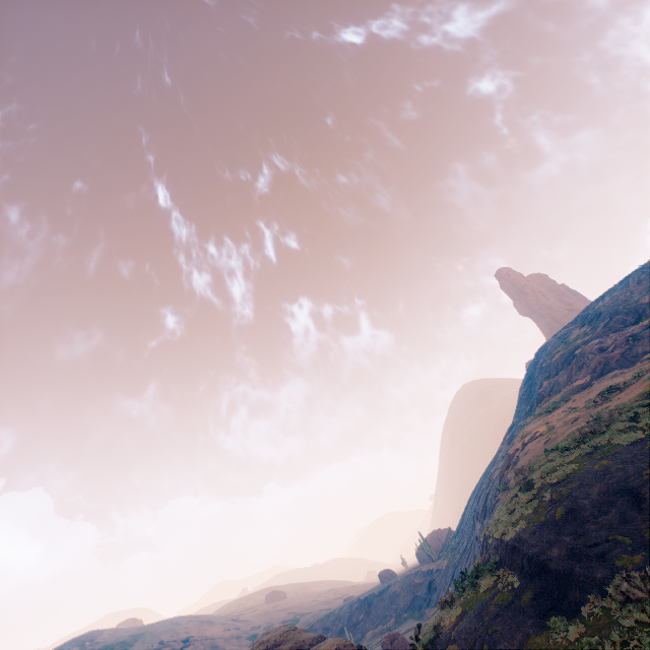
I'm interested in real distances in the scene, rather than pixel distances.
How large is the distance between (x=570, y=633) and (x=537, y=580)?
2432 mm

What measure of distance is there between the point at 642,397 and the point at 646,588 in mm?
14526

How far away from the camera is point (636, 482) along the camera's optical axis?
12.0 meters

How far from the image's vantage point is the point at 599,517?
38.6 feet

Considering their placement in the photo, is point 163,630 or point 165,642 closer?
point 165,642

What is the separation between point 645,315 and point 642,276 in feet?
39.6

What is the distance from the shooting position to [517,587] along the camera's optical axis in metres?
11.8

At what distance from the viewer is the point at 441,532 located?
217 ft

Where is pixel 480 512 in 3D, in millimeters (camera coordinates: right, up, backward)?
(16129, -19387, -33625)

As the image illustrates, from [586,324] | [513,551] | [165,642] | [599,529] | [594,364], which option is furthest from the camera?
[165,642]

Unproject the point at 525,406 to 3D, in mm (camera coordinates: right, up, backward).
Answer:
(32615, -13294, -52844)

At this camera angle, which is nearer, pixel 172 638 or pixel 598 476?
pixel 598 476

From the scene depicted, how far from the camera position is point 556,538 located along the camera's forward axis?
12.0m

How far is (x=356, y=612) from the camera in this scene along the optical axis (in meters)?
50.8

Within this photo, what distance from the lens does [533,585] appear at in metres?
11.4

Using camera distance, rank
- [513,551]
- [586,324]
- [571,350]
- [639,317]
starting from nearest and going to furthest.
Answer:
[513,551] < [639,317] < [571,350] < [586,324]

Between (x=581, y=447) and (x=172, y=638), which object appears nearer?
(x=581, y=447)

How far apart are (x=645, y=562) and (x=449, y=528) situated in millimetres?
68748

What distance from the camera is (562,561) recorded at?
36.7 feet

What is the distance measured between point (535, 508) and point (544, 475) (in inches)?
96.7

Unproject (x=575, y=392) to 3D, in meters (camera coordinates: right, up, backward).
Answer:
(24.77, -6.68, -32.16)

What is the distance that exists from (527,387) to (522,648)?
2167 inches

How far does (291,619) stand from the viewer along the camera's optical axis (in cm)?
6356
